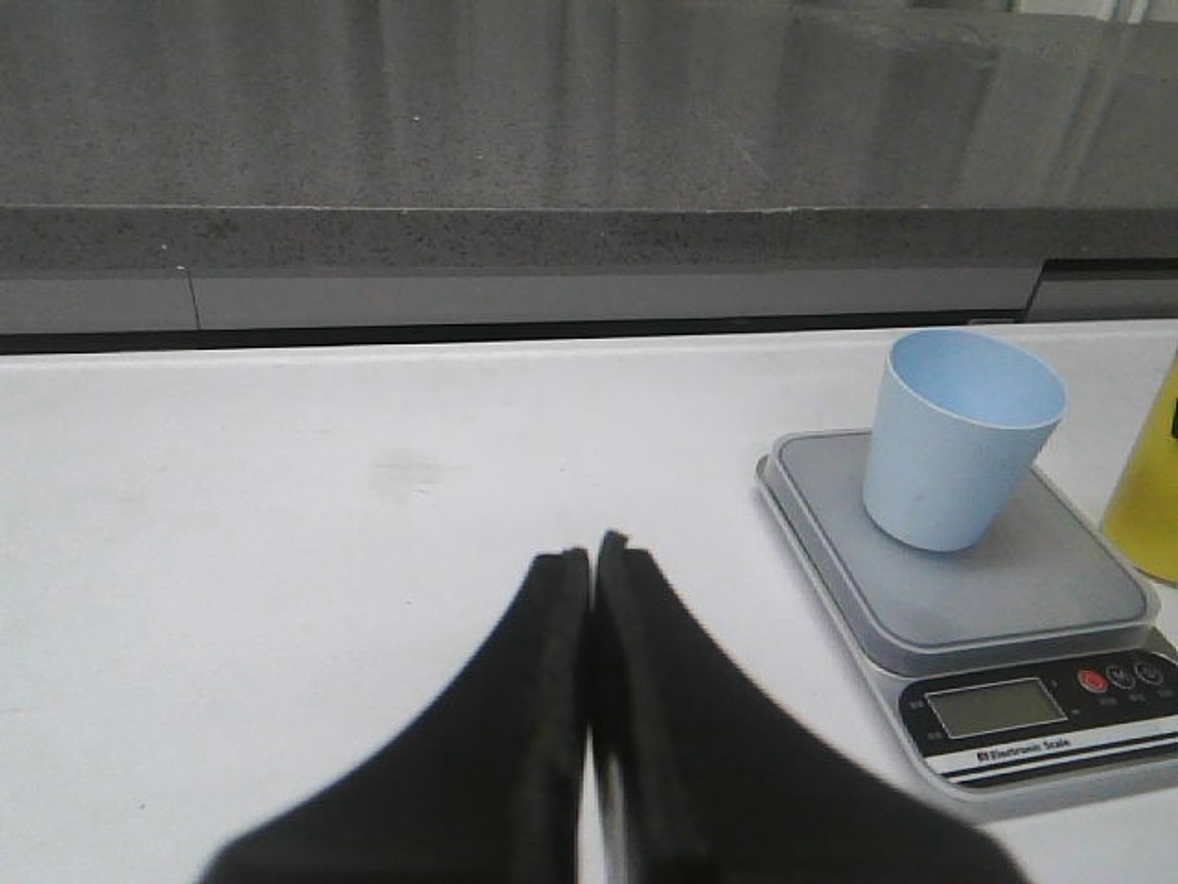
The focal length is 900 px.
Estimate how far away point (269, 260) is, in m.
0.537
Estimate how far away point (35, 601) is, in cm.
40.1
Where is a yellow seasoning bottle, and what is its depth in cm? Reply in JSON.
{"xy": [1143, 507], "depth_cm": 45.7}
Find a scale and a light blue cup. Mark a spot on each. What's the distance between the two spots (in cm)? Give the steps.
Scale: at (1013, 654), depth ~ 38.3 cm
Light blue cup: at (943, 465), depth ~ 38.1 cm
Difference across the image ~ 8.5 cm
Depth difference = 38.3 - 38.1 = 0.2 cm
Distance = sqrt(difference across the image**2 + depth difference**2) = sqrt(8.5**2 + 0.2**2) = 8.5 cm
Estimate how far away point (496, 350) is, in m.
0.598
